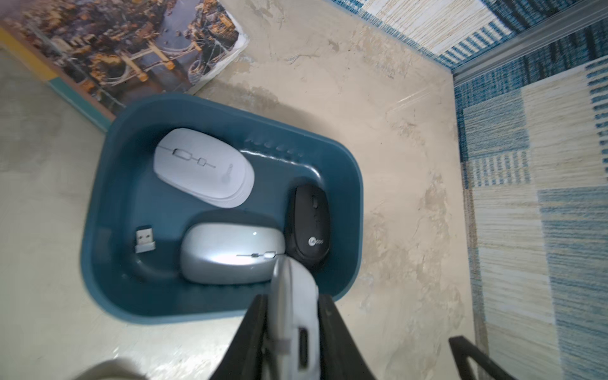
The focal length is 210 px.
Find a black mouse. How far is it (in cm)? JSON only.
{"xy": [307, 227], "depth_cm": 25.5}
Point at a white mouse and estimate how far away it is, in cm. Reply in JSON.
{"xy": [199, 164], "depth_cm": 20.1}
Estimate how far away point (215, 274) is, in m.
0.204
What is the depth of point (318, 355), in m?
0.067
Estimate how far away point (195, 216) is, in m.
0.219
